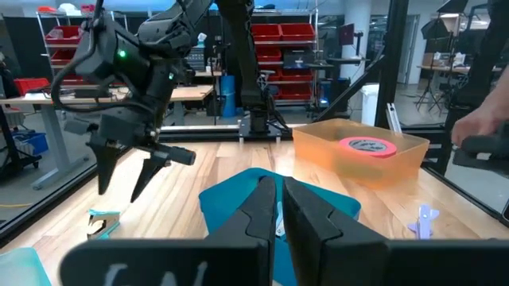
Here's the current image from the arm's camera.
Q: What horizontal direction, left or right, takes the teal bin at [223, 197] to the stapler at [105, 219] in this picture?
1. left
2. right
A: 1
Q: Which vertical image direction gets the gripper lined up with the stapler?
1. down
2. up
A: 1
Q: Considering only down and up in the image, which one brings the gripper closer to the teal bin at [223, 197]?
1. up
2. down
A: 2
